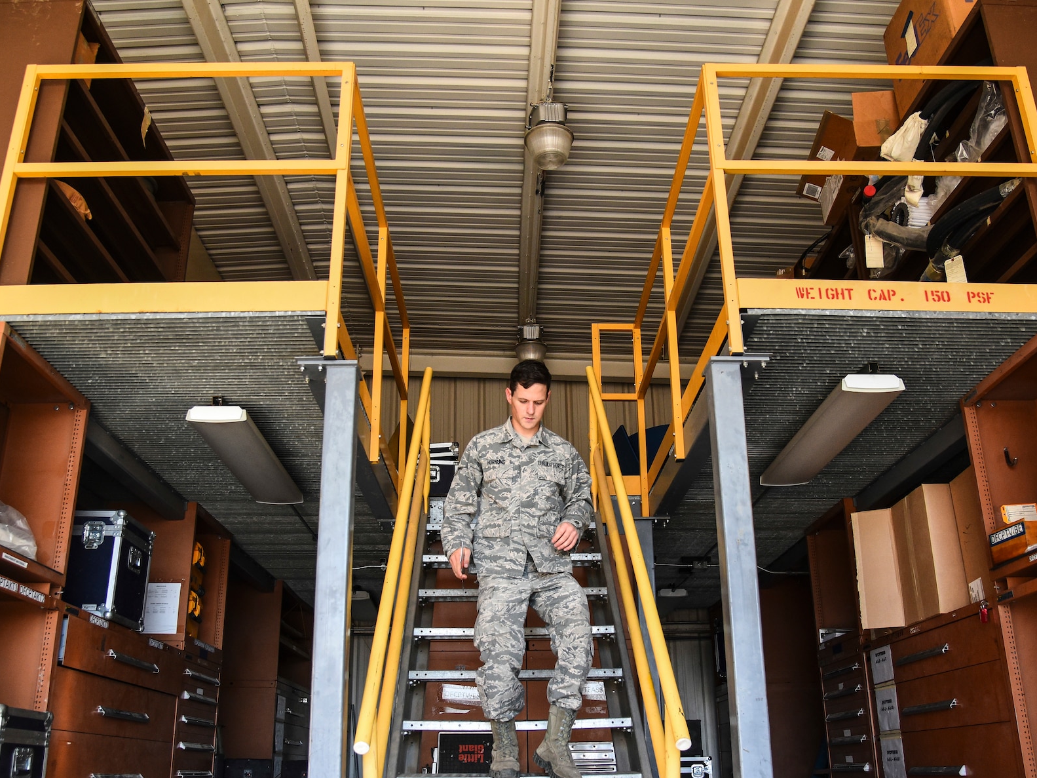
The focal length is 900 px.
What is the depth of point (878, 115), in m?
5.035
